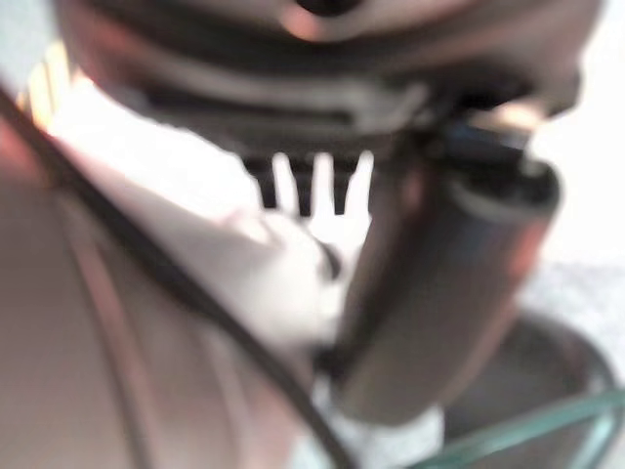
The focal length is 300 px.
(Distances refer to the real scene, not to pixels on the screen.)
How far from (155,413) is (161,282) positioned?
1.18 inches

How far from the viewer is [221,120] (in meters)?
0.054

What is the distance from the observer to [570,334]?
0.774ft

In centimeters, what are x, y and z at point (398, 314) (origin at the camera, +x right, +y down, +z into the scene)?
(1.3, 1.2, 5.3)

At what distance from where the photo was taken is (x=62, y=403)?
1.99 inches

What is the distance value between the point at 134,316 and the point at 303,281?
2.77 inches

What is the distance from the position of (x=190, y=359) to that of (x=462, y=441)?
0.653 feet

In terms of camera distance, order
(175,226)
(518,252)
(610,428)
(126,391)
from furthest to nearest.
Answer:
(610,428) → (175,226) → (126,391) → (518,252)

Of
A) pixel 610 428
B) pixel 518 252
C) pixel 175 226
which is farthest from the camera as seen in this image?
pixel 610 428

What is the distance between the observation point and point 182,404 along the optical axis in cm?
6.9

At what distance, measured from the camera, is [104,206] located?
0.232 ft

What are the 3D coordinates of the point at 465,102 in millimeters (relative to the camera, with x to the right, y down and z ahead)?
(22, -23, 47)

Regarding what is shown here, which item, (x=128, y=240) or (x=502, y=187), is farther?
(x=128, y=240)

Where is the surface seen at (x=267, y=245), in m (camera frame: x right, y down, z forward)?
(-0.023, 0.000, 0.114)

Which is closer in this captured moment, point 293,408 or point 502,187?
point 502,187

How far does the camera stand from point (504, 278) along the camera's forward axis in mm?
42

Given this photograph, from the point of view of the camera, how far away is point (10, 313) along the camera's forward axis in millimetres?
48

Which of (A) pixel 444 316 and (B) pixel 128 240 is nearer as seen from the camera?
(A) pixel 444 316

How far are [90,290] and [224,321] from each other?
32 mm

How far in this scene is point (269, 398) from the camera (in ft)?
0.291

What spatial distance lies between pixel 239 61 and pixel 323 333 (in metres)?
0.099

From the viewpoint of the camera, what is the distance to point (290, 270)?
0.391 feet

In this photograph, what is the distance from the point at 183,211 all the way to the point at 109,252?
0.081 ft
